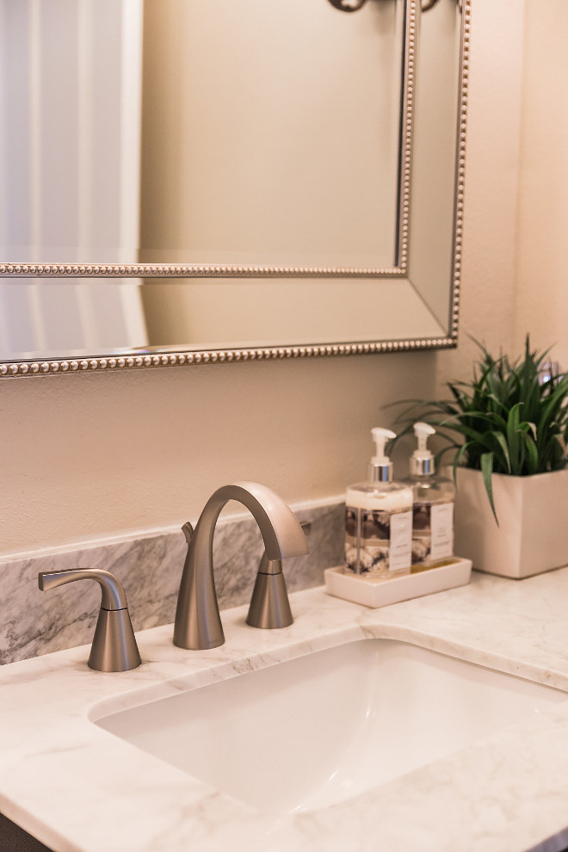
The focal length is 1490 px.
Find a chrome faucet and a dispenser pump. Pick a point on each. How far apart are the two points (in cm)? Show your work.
Chrome faucet: pixel (201, 566), depth ≈ 169.9 cm
Dispenser pump: pixel (422, 452), depth ≈ 195.1 cm
Offset across the image ≈ 30.3 cm
Depth offset = 195.1 − 169.9 = 25.2 cm
Total distance = √(offset across the image² + depth offset²) = √(30.3² + 25.2²) = 39.4 cm
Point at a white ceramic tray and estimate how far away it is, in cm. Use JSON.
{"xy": [396, 583], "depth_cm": 188.1}
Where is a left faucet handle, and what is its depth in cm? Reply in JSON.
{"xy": [108, 620], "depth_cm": 163.6}
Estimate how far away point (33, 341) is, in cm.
162.6
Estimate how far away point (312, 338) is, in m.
1.905
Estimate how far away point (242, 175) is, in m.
1.809
